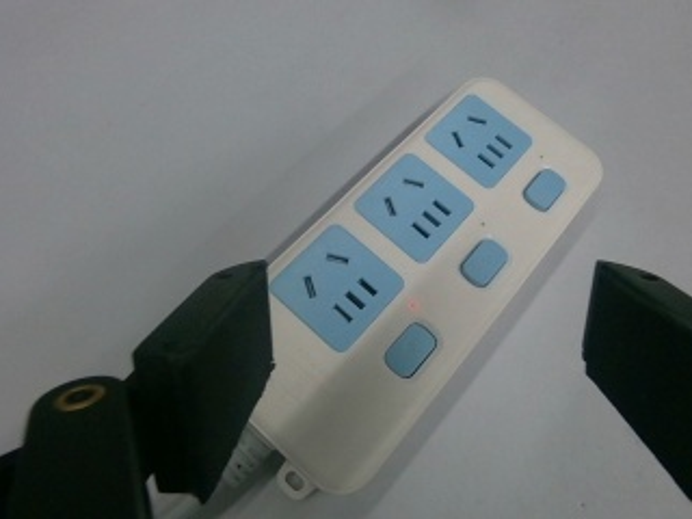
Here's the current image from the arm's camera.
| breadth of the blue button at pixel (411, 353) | 1.1 centimetres. |
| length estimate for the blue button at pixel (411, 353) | 1.9 centimetres. |
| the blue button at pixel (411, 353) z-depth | 15.6 centimetres. |
